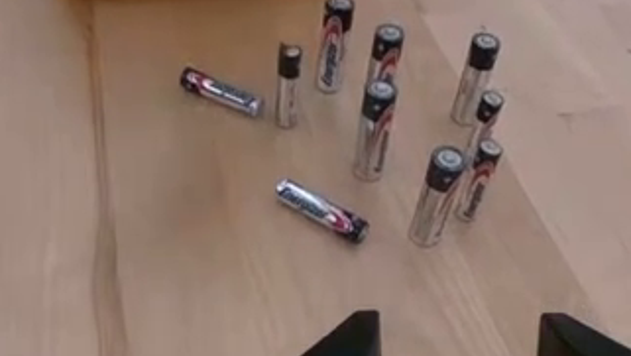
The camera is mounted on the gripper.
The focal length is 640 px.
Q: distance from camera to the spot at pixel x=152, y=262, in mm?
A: 259 millimeters
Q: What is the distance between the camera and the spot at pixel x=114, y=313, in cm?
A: 24.2 centimeters
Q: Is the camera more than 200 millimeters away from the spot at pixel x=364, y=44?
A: yep
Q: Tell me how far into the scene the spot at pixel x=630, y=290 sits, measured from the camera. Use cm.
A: 26.4 centimeters
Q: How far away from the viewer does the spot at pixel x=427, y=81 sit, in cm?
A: 35.3 centimeters
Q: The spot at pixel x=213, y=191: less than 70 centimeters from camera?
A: yep
